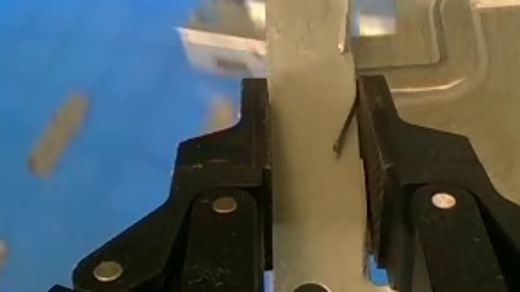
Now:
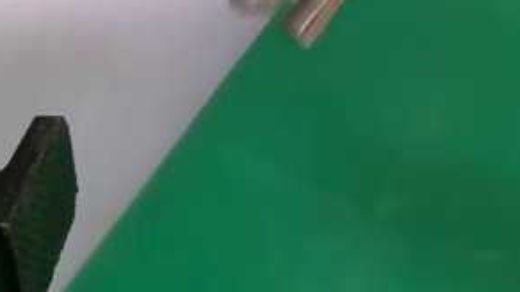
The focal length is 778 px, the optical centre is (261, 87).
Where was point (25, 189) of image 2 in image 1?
on the gripper
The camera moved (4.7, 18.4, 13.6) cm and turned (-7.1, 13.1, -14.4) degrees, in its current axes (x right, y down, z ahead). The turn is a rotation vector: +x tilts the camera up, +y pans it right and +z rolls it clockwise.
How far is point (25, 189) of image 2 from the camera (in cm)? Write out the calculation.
In image 1: it moves with the camera, so can't triangulate
Estimated depth ≈ 12.9 cm
